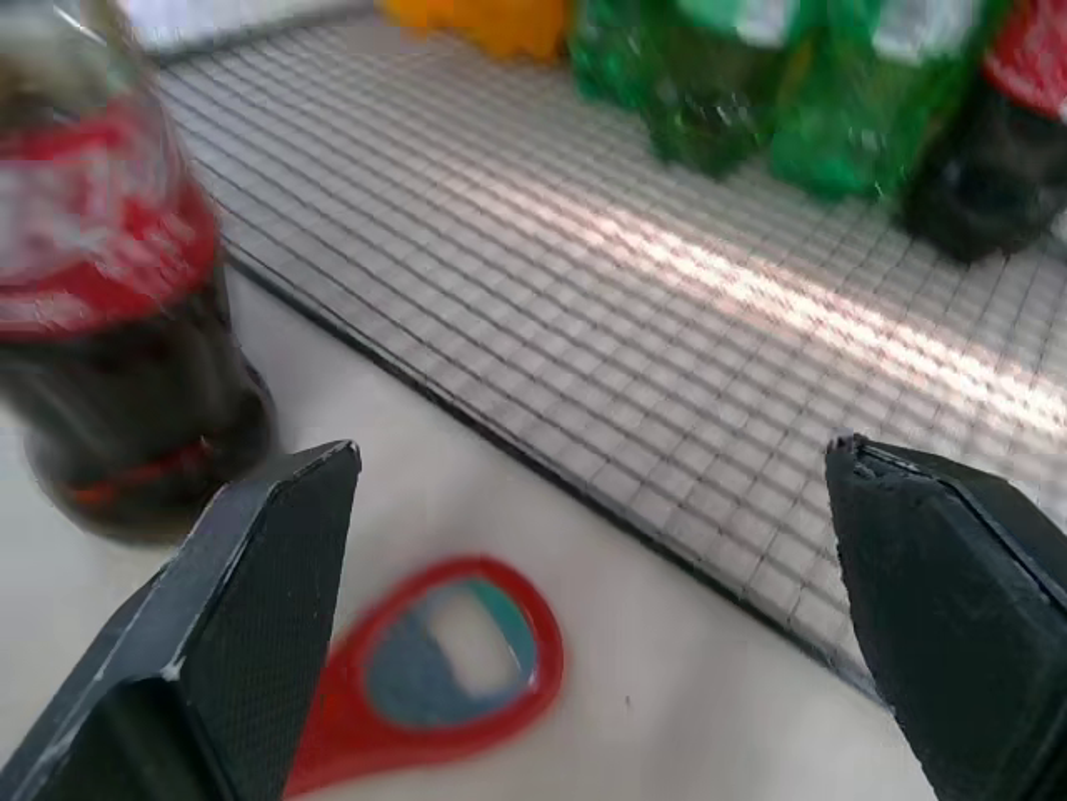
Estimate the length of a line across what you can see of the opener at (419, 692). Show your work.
Real span ≈ 4.1 cm
Endpoints: (396, 588), (435, 761)
Apparent span = √((435 − 396)² + (761 − 588)²) = 177 px
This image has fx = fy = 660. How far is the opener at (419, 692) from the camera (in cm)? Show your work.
Depth = focal length × real span ÷ apparent span = 660 × 4.1 ÷ 177 = 15.3 cm
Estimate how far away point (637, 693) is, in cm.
15.9
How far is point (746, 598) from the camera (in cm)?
17.9
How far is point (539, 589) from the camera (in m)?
0.173
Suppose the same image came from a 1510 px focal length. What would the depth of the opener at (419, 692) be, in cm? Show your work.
Depth = focal length × real span ÷ apparent span = 1510 × 4.1 ÷ 177 = 35.0 cm
